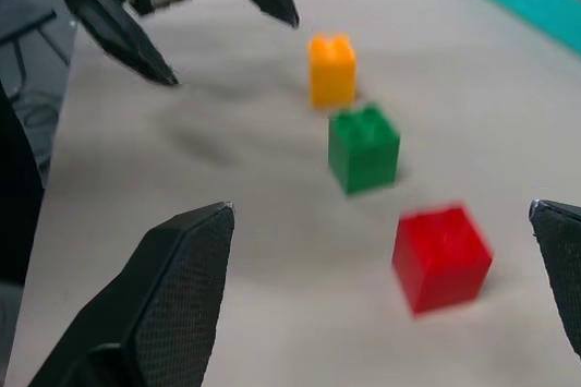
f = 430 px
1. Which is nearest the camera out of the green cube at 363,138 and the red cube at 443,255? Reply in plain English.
Depth-wise, of the green cube at 363,138 and the red cube at 443,255, the nearer is the red cube.
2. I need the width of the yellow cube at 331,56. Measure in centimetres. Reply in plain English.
The yellow cube at 331,56 is approximately 3.0 cm in width.
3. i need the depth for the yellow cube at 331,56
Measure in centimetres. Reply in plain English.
The camera is separated from the yellow cube at 331,56 by 28.1 cm.
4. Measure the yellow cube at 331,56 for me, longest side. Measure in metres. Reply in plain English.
A ruler laid along the yellow cube at 331,56 would read about 0.046 m.
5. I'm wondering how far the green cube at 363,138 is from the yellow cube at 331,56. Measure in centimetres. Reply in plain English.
The distance separating the yellow cube at 331,56 and the green cube at 363,138 is roughly 8.7 cm.
